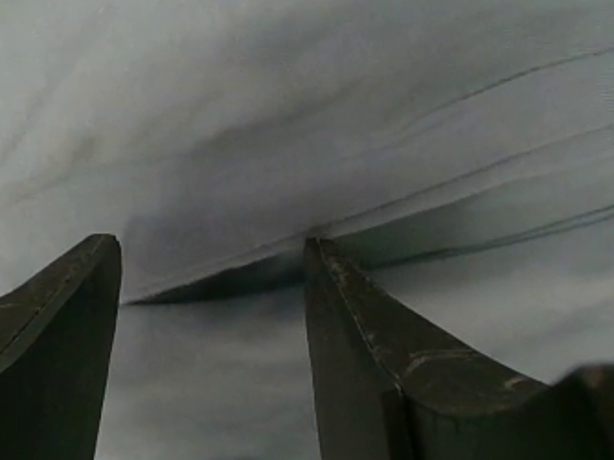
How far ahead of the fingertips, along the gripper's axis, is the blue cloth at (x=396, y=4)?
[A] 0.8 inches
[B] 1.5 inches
B
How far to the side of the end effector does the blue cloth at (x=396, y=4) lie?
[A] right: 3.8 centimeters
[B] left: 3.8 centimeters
A
